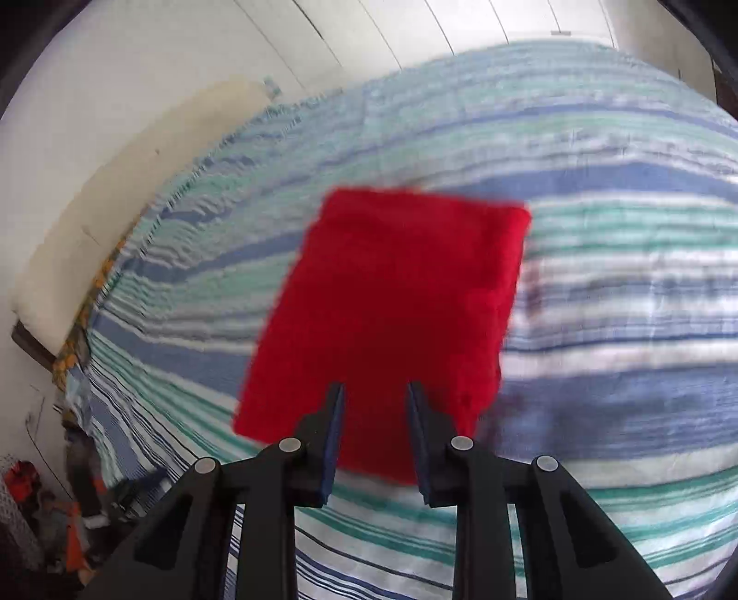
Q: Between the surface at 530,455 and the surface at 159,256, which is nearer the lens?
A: The surface at 530,455, by the look of it.
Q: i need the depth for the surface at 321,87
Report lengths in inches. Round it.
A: 68 inches or so.
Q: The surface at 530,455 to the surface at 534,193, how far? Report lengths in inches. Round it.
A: Straight line: 9 inches.
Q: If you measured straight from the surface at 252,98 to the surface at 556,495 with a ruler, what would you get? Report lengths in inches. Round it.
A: Looks like 75 inches.
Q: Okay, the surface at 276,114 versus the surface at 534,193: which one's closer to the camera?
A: The surface at 534,193.
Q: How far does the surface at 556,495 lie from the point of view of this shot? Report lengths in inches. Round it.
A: The depth is 2 inches.
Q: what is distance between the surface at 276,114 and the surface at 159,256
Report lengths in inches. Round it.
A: 42 inches or so.
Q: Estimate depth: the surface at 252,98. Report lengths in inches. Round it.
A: Maybe 47 inches.
